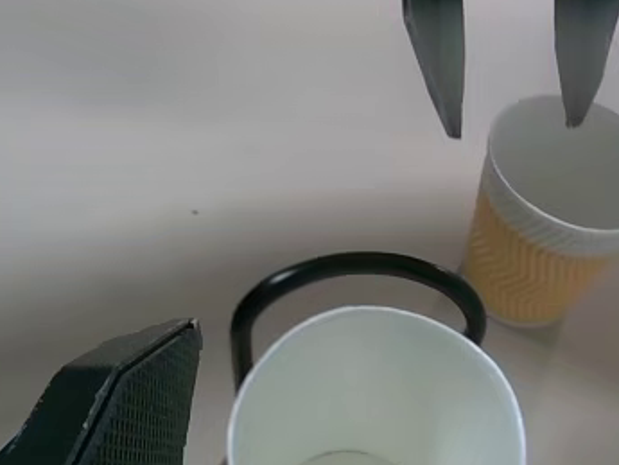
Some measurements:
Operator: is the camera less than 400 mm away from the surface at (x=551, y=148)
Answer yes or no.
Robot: yes
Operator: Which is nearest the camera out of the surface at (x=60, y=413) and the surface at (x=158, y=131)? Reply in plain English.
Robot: The surface at (x=60, y=413), it seems.
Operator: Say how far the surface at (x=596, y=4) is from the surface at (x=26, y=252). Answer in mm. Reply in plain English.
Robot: Somewhere around 254 mm.
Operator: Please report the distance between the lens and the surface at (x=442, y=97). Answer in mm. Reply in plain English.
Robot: Maybe 225 mm.
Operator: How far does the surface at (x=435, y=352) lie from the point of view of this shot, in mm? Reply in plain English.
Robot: Depth: 190 mm.
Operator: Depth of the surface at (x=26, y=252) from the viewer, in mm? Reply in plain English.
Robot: 326 mm from the camera.
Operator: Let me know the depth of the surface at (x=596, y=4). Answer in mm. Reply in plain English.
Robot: 212 mm.
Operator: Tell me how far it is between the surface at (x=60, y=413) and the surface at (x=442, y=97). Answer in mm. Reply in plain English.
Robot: The distance is about 178 mm.
